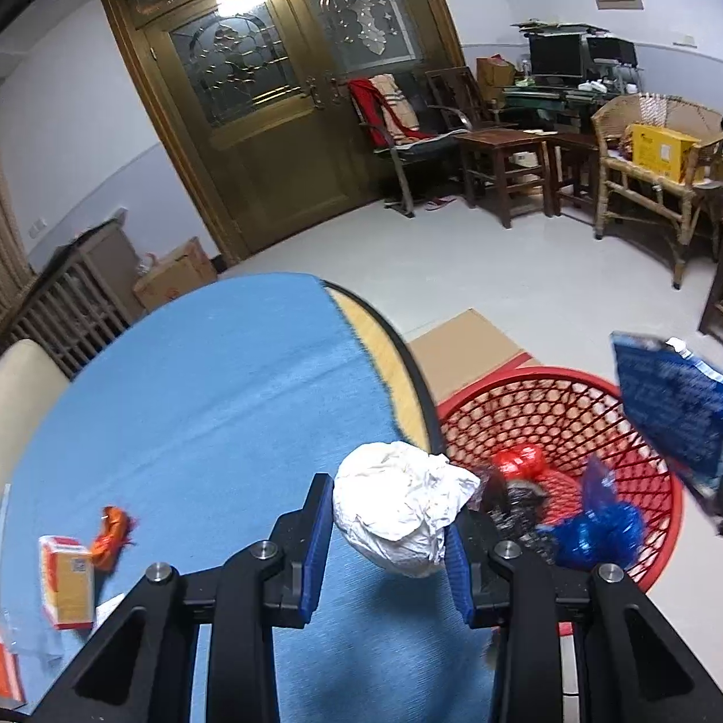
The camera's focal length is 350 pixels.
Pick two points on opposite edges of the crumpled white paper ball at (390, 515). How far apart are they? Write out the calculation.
Real size: about 4.2 cm
Opposite edges: (369, 560), (423, 450)
Size in pixels = sqrt((423 - 369)^2 + (560 - 450)^2) = 123 px
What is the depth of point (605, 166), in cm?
110.0
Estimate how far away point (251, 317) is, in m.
0.46
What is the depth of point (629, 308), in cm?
108.1
